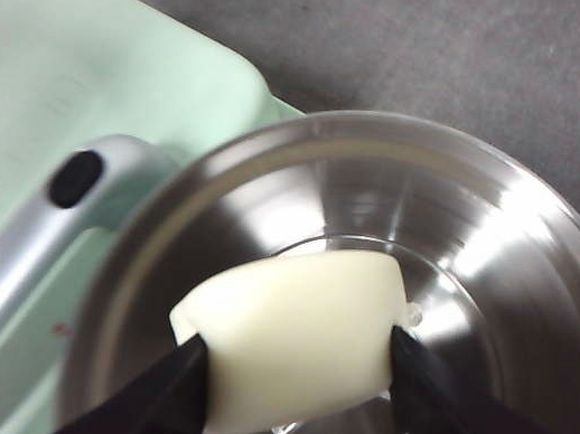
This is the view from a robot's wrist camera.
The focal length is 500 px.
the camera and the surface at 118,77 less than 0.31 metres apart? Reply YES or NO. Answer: YES.
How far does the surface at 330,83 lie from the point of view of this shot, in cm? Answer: Approx. 32.0 centimetres.
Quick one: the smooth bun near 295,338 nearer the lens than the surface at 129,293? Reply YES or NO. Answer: YES.
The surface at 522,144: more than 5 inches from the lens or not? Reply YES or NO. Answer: YES.
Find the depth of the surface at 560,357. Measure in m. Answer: Approx. 0.143 metres.
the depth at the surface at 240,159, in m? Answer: Approx. 0.155 metres.
